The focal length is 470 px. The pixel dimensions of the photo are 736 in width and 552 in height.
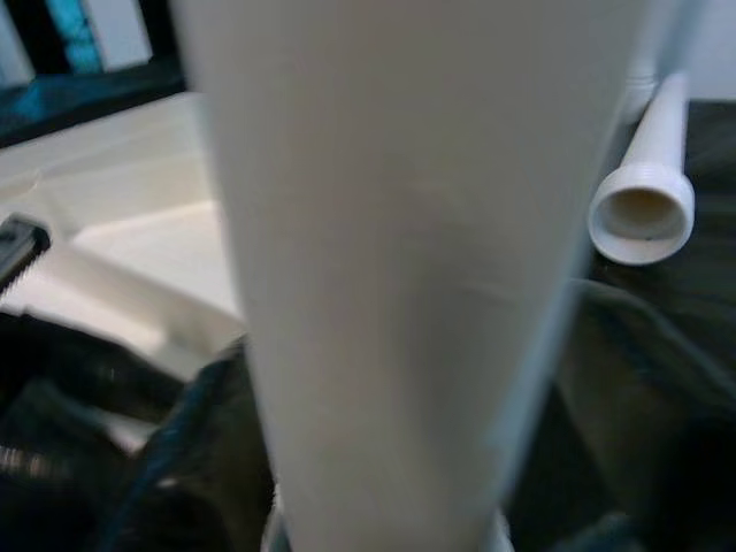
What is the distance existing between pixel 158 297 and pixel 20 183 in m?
0.122

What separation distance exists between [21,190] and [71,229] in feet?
0.119

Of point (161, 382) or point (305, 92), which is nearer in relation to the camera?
point (305, 92)

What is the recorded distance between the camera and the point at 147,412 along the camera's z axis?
13.8 centimetres

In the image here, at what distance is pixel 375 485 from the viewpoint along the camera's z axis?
0.060 metres

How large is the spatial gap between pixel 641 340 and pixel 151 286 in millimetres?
256

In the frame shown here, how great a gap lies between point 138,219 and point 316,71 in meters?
0.302

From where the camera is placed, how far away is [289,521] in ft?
0.213

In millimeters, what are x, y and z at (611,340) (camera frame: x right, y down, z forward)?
(34, 10, 66)

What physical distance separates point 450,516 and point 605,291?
0.139 ft

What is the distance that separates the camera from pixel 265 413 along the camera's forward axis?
0.062 meters

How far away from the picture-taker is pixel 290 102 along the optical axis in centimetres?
4.7

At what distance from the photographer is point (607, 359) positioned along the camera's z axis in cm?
6.5

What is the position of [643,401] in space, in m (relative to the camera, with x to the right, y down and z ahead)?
(0.036, 0.017, 0.061)

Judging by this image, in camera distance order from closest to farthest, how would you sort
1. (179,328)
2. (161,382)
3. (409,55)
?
1. (409,55)
2. (161,382)
3. (179,328)

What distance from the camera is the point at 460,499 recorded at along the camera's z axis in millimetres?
63

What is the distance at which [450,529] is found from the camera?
6.4 centimetres

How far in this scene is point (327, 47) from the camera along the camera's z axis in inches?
1.70

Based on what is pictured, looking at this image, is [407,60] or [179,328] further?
[179,328]

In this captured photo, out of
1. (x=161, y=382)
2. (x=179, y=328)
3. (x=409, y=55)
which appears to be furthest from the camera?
(x=179, y=328)

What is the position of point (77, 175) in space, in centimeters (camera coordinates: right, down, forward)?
(-19.3, -6.2, 30.5)

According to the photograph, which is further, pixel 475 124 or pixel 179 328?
pixel 179 328
